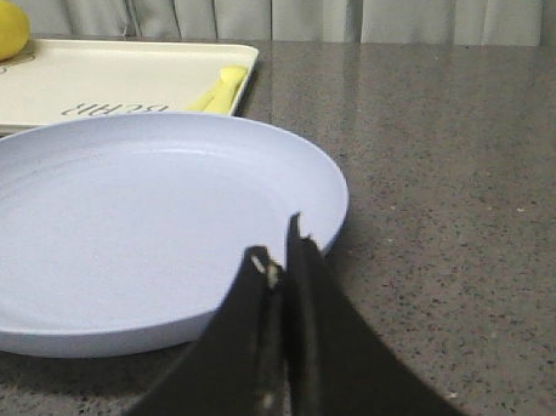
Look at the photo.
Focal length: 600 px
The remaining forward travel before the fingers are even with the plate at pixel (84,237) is 7.0 in.
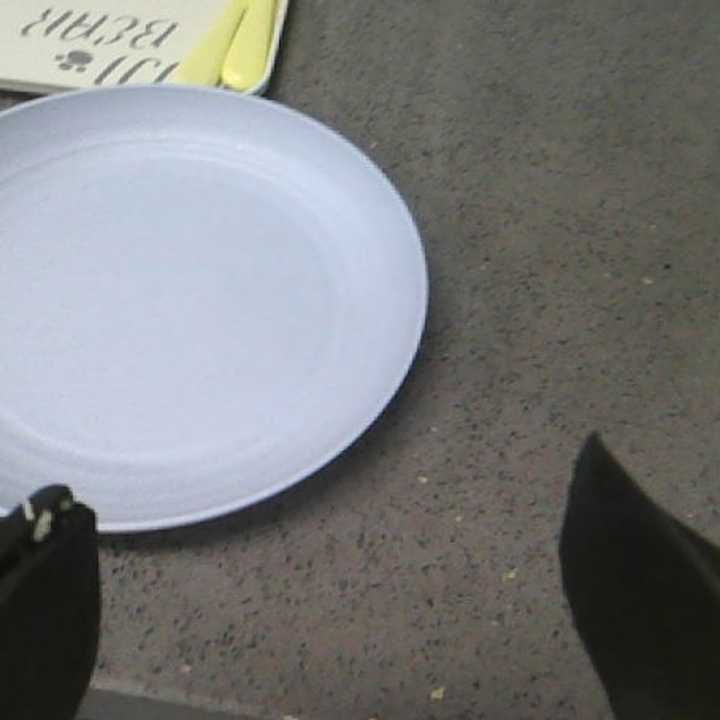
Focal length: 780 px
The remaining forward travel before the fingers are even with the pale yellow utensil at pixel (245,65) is 13.6 in.
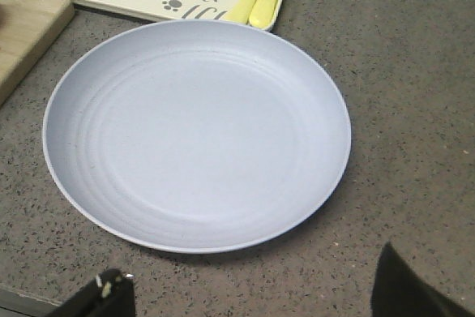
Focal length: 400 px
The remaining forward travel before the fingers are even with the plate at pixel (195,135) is 8.7 in.
